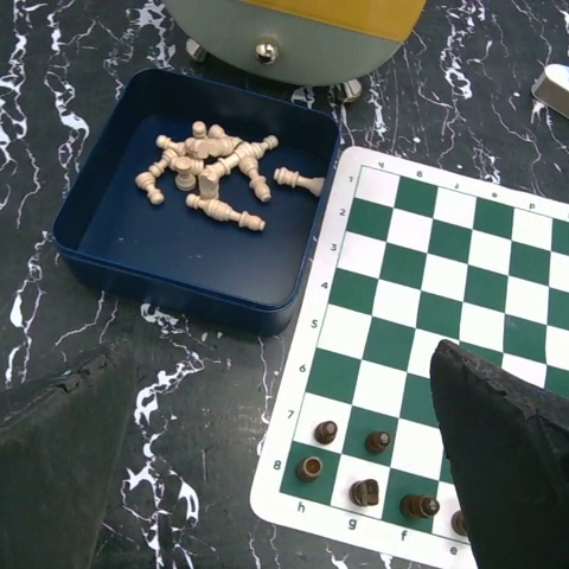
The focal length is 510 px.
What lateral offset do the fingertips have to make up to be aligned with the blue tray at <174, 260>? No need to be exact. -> left by 0.09 m
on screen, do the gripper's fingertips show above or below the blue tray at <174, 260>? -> below
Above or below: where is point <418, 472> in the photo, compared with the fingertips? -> below
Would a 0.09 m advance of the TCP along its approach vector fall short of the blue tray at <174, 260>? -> yes
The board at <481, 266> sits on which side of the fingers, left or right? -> right
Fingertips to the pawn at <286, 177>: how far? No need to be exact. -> 0.32 m
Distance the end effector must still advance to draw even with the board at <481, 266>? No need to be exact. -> 0.22 m
